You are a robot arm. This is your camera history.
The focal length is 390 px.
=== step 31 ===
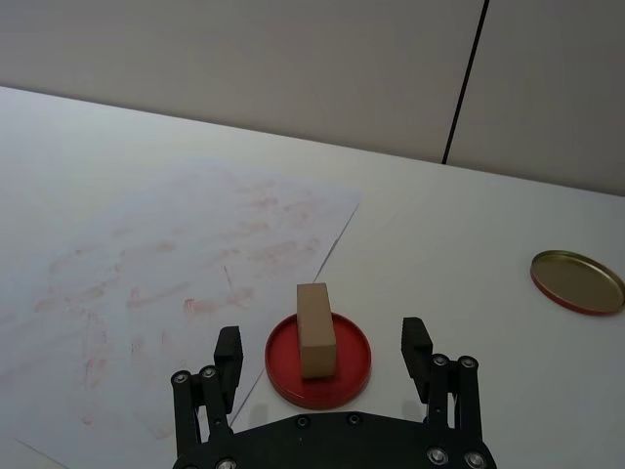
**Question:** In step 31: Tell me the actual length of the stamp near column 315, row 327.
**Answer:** about 5.3 centimeters

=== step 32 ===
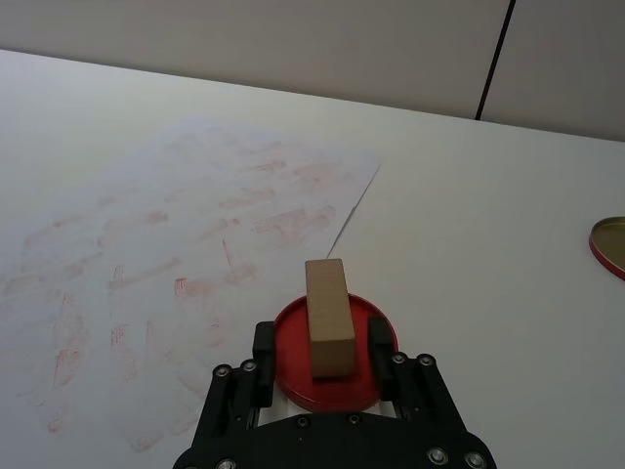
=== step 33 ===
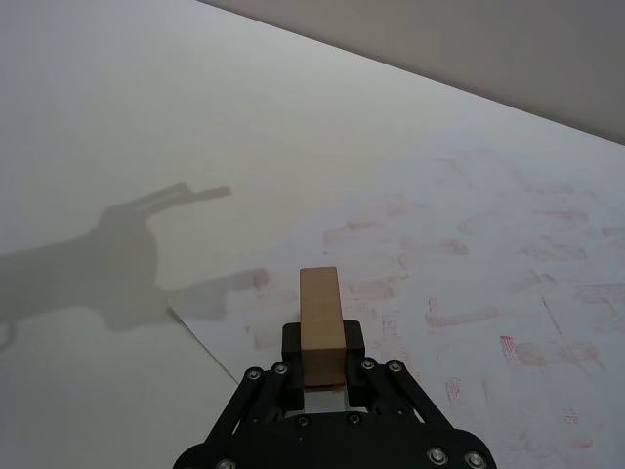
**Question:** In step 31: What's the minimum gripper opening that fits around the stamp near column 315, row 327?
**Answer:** about 2.0 centimeters

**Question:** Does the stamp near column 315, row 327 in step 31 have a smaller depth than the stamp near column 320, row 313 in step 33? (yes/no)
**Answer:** no

